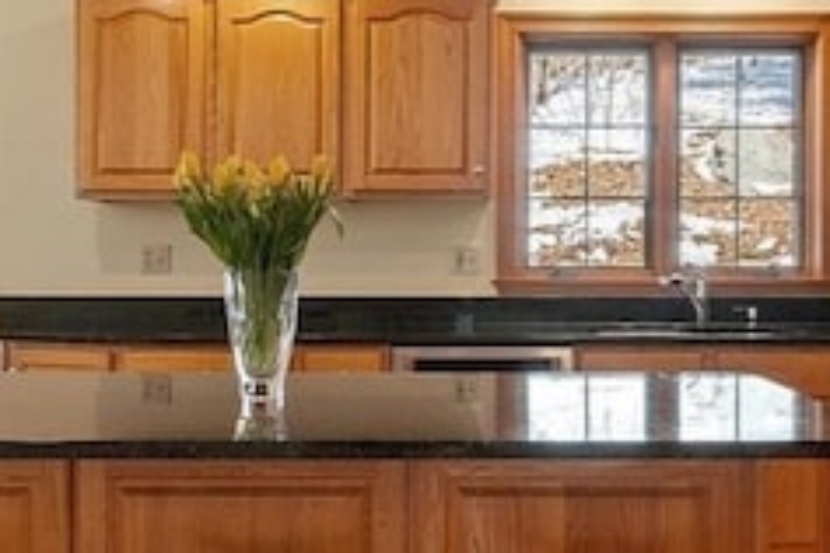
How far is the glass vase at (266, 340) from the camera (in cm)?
235.5
